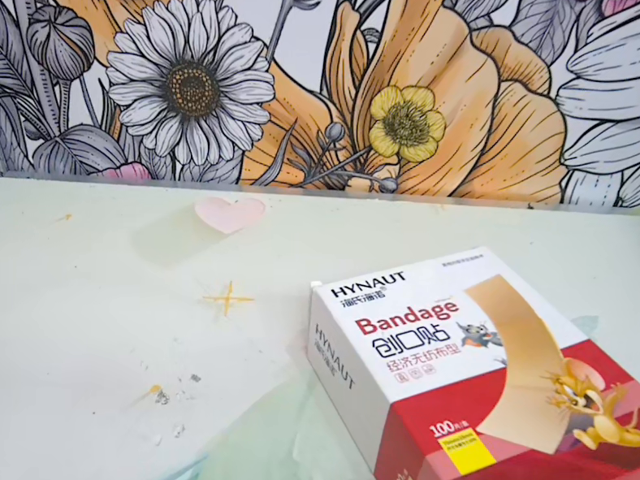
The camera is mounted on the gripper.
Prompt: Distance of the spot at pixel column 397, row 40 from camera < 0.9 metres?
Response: Yes

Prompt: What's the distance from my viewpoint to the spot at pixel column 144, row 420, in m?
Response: 0.247 metres

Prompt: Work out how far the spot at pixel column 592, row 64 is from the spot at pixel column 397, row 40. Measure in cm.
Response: 13.9 centimetres

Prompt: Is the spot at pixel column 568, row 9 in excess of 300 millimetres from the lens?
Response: Yes

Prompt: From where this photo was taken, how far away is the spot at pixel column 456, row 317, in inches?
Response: 10.0 inches

